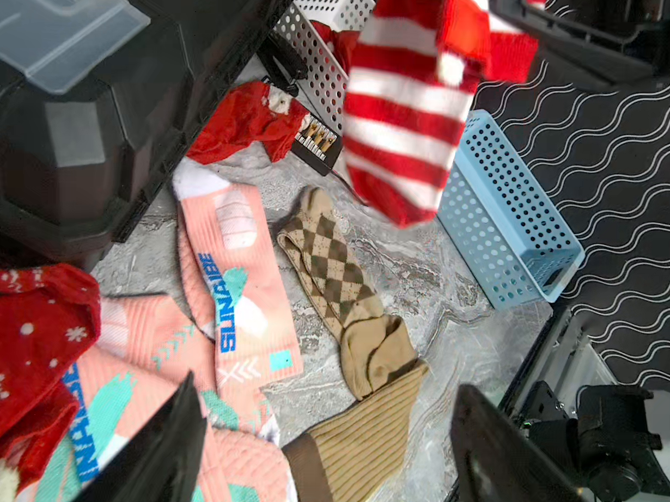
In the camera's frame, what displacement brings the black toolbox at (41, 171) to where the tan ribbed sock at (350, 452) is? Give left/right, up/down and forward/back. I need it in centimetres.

right: 15.6, down: 23.1, forward: 16.3

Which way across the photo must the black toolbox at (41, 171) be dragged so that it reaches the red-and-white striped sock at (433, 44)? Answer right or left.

right

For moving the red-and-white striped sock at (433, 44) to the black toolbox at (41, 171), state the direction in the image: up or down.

down

